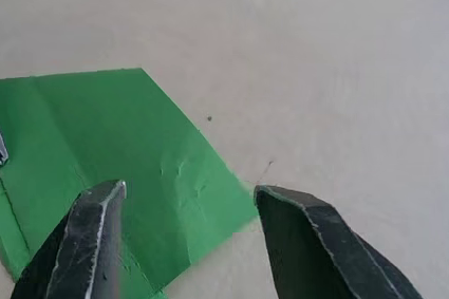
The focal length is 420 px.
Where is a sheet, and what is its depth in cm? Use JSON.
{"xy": [191, 197], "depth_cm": 15.8}
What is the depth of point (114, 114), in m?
0.187
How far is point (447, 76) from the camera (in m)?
0.163
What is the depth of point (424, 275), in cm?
12.6
